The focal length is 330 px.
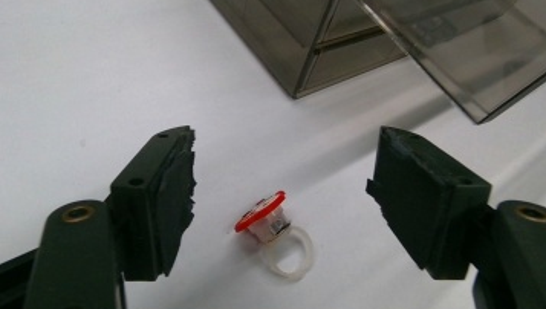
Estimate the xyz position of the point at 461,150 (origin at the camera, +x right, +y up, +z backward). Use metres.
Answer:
(0.111, 0.002, -0.198)

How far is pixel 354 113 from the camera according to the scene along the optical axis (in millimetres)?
195

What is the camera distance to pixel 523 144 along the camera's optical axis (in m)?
0.214

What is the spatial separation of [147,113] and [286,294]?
10.6 centimetres

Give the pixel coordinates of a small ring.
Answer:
(273, 233)

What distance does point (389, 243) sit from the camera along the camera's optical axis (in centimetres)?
15.5

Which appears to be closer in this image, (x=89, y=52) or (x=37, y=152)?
(x=37, y=152)

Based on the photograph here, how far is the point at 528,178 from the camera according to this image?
199 mm

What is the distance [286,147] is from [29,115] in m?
0.122

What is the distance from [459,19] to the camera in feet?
0.342

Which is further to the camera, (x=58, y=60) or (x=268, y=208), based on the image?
(x=58, y=60)

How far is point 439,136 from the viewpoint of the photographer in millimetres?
201

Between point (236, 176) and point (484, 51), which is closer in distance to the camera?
point (484, 51)

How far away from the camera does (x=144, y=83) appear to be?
0.173 metres

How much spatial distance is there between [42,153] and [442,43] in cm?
16.4

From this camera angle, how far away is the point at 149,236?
75mm

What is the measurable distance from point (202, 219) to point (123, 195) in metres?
0.071

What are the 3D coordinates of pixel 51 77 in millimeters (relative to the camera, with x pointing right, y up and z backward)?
(-112, 39, -163)
